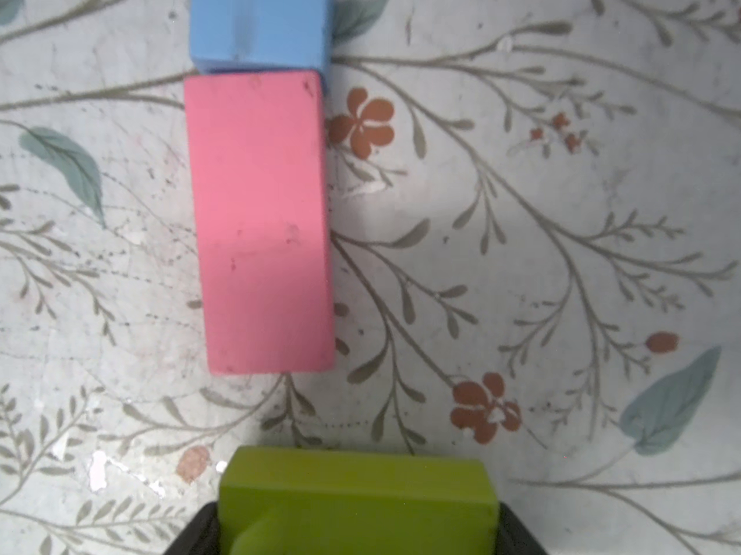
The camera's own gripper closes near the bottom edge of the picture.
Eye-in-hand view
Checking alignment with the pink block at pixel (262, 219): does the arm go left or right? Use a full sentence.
To center on the pink block at pixel (262, 219), the arm must translate left.
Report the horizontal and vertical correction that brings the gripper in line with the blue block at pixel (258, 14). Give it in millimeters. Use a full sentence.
Centering the claw on the blue block at pixel (258, 14) means moving it 22 mm left and 101 mm up.
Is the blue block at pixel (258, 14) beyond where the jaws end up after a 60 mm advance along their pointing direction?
no
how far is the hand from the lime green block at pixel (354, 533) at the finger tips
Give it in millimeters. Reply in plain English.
Straight-line range from the fingertips to the lime green block at pixel (354, 533): 13 mm.
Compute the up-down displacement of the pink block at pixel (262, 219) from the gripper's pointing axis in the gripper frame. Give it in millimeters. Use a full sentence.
The TCP, moving up or down in the tool frame to center on the pink block at pixel (262, 219), needs to go 65 mm up.
